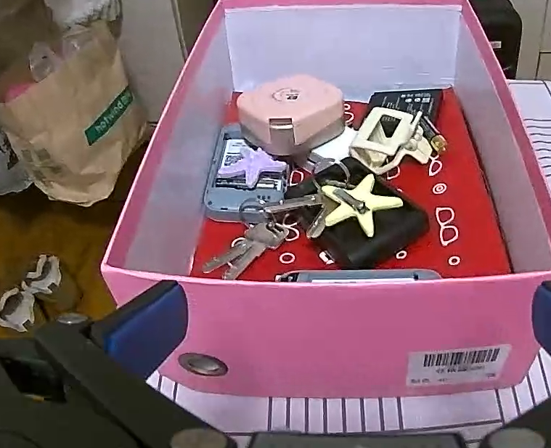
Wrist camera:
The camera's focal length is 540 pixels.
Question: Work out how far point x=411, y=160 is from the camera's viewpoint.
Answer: 39.3 cm

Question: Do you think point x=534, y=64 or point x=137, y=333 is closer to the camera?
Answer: Point x=137, y=333

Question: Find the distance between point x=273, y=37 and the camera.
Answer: 44.6 cm

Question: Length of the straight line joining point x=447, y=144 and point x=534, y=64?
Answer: 98.6 cm

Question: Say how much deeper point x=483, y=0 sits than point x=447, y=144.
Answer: 51.7 cm

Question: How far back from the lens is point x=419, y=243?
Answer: 33.3 cm

